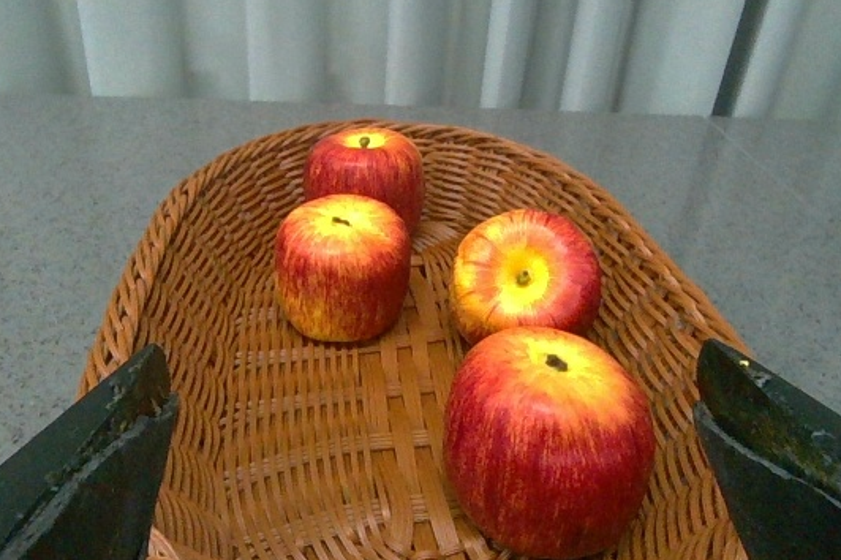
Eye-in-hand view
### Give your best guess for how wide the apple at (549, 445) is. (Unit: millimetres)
Approximately 66 millimeters.

